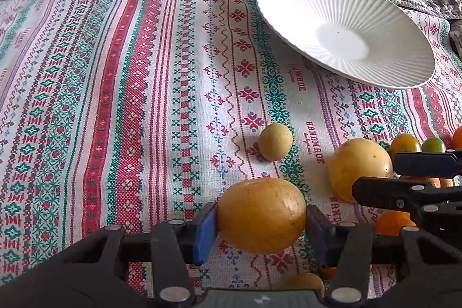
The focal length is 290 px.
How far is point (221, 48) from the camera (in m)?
0.267
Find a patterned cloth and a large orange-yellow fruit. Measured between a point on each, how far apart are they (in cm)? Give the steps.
Patterned cloth: at (121, 102), depth ≈ 21.4 cm
Large orange-yellow fruit: at (262, 216), depth ≈ 13.9 cm
Offset across the image ≈ 13.2 cm
Depth offset = 21.4 - 13.9 = 7.5 cm
Distance = √(offset across the image² + depth offset²) = √(13.2² + 7.5²) = 15.2 cm
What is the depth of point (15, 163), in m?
0.169
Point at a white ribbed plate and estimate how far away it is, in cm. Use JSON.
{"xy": [336, 21], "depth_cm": 33.2}
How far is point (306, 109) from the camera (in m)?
0.254
